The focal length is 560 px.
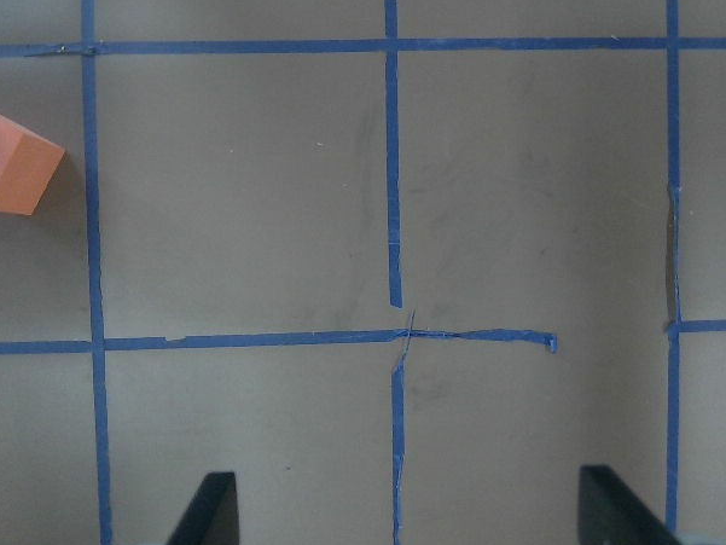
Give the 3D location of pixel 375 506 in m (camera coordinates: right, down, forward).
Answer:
(0.010, 0.200, 0.475)

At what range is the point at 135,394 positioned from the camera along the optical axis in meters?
0.461

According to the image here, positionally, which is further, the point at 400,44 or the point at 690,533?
the point at 690,533

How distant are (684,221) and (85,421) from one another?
0.529 metres

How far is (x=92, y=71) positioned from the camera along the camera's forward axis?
44.6 cm

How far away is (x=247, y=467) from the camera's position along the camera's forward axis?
0.468 meters

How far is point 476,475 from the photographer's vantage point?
18.82 inches

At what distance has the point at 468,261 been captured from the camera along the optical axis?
1.539ft

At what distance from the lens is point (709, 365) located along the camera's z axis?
483mm

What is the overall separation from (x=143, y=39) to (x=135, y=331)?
23.5cm

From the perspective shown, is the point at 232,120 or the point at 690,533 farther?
the point at 690,533

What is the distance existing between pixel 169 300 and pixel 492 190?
281 mm

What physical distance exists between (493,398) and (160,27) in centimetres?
40.8

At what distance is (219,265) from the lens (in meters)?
0.459

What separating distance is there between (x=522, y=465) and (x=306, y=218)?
28.0 cm

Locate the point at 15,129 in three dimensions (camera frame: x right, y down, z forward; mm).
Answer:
(-242, -99, 388)

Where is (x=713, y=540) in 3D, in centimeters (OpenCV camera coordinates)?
(31.1, 23.8, 49.1)

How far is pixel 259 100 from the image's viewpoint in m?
0.454

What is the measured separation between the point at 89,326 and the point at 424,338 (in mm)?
275

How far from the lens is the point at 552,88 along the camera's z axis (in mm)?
466
